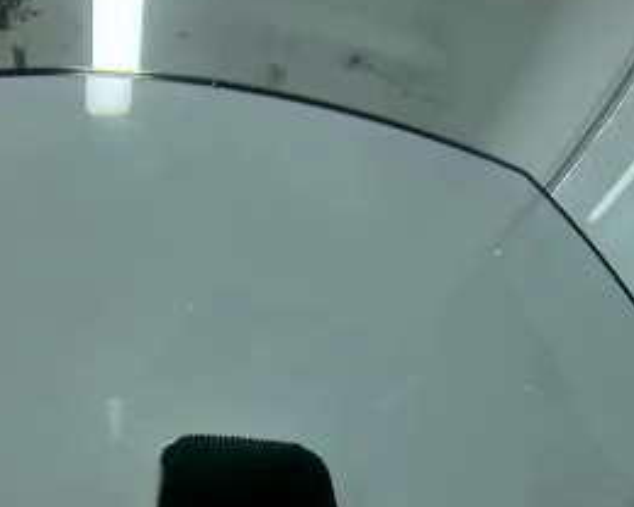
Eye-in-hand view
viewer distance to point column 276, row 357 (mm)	160
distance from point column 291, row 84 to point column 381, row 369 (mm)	2509
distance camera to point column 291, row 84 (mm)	2400
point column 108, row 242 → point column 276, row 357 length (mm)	106
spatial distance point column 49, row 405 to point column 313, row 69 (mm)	2593
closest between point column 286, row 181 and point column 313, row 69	point column 286, row 181
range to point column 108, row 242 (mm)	174
